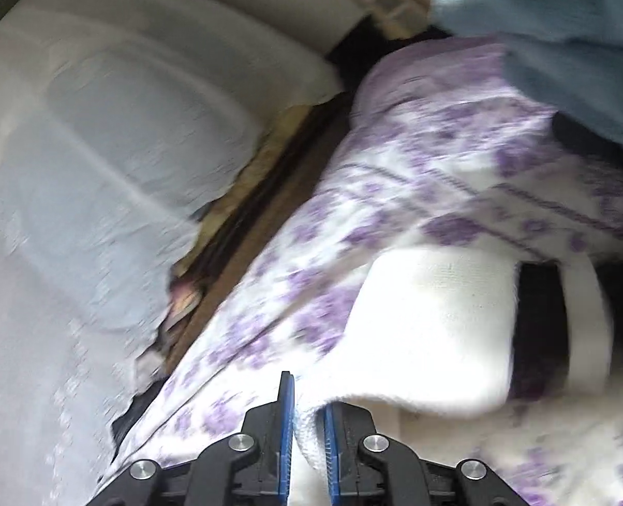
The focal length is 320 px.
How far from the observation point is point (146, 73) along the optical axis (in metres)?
0.513

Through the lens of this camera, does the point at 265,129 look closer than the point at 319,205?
No

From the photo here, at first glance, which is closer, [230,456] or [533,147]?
[230,456]

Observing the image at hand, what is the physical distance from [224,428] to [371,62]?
0.655m

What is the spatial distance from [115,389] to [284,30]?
2.942 feet

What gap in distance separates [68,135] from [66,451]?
0.791 metres

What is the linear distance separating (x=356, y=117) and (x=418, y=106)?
13.9cm

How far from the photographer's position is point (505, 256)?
147 mm

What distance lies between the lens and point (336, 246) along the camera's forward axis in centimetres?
26.5

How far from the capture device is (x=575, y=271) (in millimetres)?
107

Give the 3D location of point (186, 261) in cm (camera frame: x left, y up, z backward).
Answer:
(24.1, -1.0, -58.4)

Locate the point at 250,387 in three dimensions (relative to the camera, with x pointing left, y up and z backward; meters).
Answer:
(0.057, -0.123, -0.271)

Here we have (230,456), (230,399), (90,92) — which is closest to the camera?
(230,456)

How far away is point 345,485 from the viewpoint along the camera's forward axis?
58 mm

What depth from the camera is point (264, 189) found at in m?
0.615

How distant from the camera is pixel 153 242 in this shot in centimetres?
53.9

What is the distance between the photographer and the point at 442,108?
0.262m

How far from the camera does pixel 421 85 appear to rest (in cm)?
30.3

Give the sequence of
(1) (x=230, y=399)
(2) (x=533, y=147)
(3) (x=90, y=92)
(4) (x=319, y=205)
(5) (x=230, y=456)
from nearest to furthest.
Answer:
(5) (x=230, y=456) < (2) (x=533, y=147) < (1) (x=230, y=399) < (4) (x=319, y=205) < (3) (x=90, y=92)

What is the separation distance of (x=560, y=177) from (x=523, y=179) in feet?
0.088

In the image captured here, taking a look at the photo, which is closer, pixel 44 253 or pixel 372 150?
pixel 372 150

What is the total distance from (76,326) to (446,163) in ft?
2.385

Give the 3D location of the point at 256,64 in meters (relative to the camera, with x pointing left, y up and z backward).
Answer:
(0.111, 0.404, -0.583)
